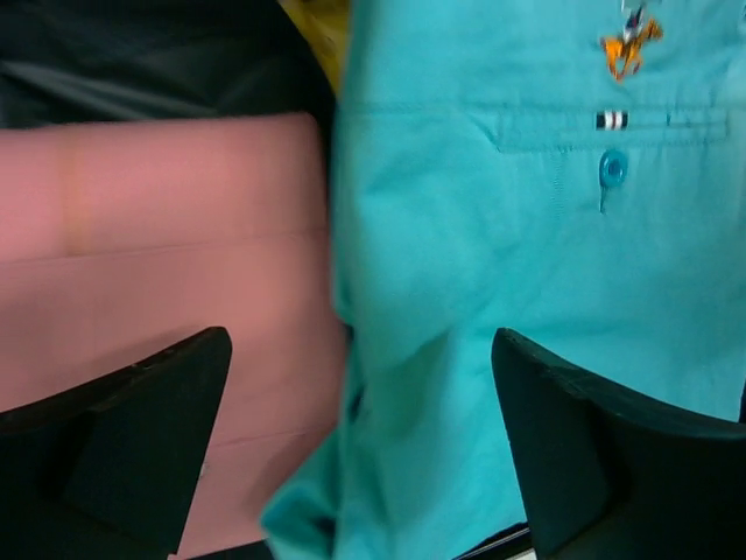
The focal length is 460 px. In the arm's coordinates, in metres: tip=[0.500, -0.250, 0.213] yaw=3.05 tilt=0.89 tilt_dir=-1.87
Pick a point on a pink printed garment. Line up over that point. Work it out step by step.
Pink printed garment: pixel (148, 233)
Going straight down, the gripper lands at: (342, 322)
Gap right in the image ~ -0.071 m
Gap up in the image ~ 0.034 m
Image right, in the arm's axes = (cos(yaw), sin(yaw)) = (cos(3.05), sin(3.05)) = (-0.996, 0.091)
Image up, in the arm's axes = (-sin(yaw), cos(yaw)) = (-0.091, -0.996)
Move = gap right * image right + gap up * image up = -0.071 * (-0.996, 0.091) + 0.034 * (-0.091, -0.996) = (0.068, -0.040) m
Target = tip + move = (0.500, -0.250) + (0.068, -0.040) = (0.568, -0.290) m
Length of the move = sqrt(0.068**2 + (-0.040)**2) = 0.079 m
Lined up to begin with (within 0.02 m)? 0.079 >= 0.02, so no
